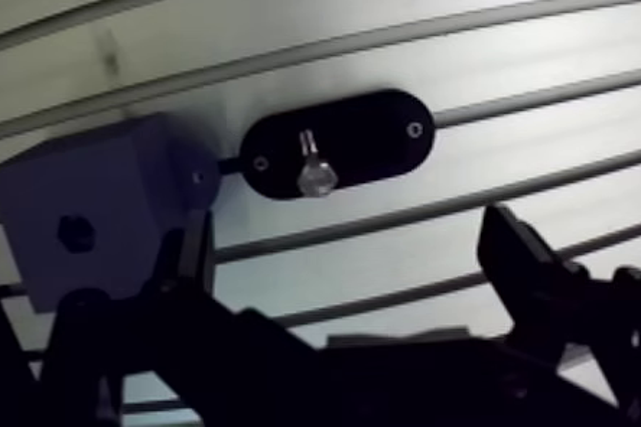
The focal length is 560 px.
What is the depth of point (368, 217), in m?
0.31
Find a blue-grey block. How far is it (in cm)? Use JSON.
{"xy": [103, 188], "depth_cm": 23.2}
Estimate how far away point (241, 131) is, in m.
0.30
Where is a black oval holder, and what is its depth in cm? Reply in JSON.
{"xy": [371, 129], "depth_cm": 27.8}
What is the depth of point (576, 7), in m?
0.27
